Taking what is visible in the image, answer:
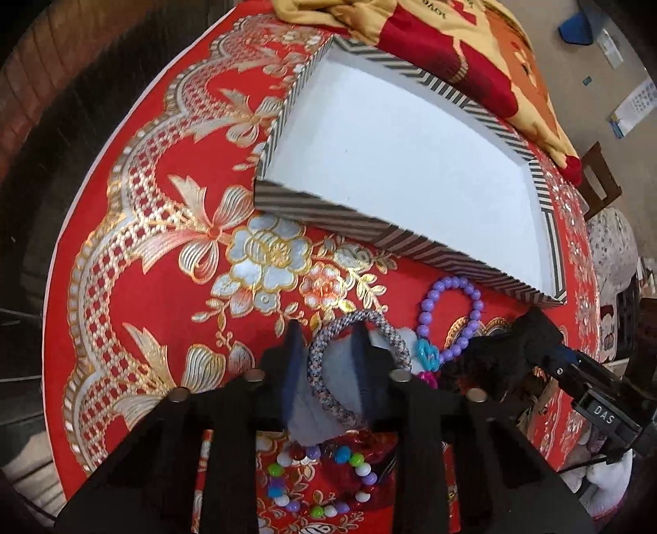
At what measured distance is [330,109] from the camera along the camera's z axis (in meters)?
0.194

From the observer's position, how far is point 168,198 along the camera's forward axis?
0.142m

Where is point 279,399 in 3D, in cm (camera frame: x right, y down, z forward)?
(-1.4, 4.0, 7.1)

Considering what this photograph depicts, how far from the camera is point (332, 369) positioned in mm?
113

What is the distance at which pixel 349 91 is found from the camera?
208 millimetres

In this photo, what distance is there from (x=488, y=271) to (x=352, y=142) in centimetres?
14.7

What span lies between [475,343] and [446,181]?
14.7cm

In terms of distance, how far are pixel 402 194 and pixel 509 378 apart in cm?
16.2

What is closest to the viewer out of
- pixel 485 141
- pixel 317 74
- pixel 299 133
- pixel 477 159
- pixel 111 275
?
pixel 111 275

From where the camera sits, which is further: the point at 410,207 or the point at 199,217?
the point at 410,207

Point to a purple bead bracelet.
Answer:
[451,312]

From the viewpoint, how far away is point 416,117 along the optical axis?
8.92 inches

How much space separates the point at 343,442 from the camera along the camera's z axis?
127 mm

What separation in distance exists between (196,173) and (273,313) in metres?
0.110

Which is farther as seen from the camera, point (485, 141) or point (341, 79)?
point (485, 141)

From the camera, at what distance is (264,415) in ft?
0.211

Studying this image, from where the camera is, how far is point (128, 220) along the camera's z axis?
130 millimetres

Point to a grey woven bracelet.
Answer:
[328, 403]

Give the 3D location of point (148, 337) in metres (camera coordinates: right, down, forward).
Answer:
(-0.104, 0.040, 0.120)
